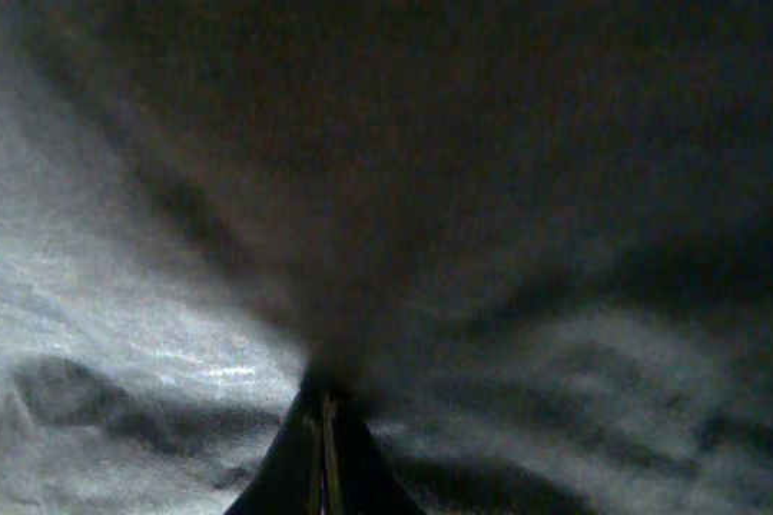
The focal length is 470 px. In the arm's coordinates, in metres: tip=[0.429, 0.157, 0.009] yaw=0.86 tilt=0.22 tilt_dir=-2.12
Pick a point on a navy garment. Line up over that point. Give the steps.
Navy garment: at (152, 315)
Going straight down, the gripper lands at: (328, 393)
Gap right in the picture ≈ -0.038 m
Gap up in the picture ≈ 0.018 m
Picture right, in the arm's axes = (cos(yaw), sin(yaw)) = (cos(0.86), sin(0.86)) = (0.652, 0.758)
Picture up, in the arm's axes = (-sin(yaw), cos(yaw)) = (-0.758, 0.652)
Move = gap right · picture right + gap up · picture up = -0.038 · (0.652, 0.758) + 0.018 · (-0.758, 0.652) = (-0.038, -0.017) m
New position = tip + move = (0.429, 0.157) + (-0.038, -0.017) = (0.391, 0.140) m
Distance to move = √((-0.038)² + (-0.017)²) = 0.042 m
Lined up already (within 0.02 m)? 0.042 ≥ 0.02, so no
